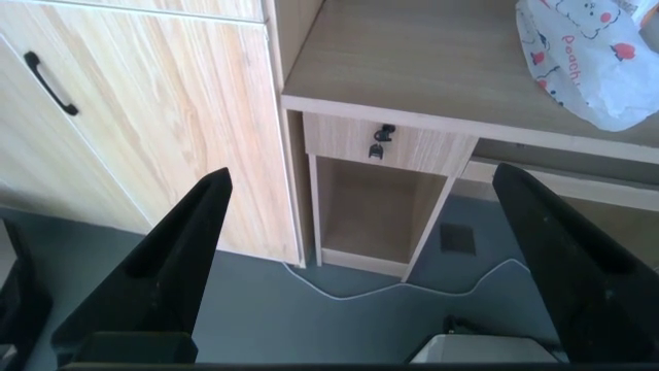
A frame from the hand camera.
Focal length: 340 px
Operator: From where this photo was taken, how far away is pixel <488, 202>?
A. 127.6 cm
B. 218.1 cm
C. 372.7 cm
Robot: A
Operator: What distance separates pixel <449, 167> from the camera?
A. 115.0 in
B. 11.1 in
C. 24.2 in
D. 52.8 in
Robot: C
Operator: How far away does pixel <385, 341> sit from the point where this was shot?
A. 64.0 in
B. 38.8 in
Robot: B
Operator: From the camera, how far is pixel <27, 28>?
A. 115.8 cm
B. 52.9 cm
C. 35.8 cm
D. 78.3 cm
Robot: B
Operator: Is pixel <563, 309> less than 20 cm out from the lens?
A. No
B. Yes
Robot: B
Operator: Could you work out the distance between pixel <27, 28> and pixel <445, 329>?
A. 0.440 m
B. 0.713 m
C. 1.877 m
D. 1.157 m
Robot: D
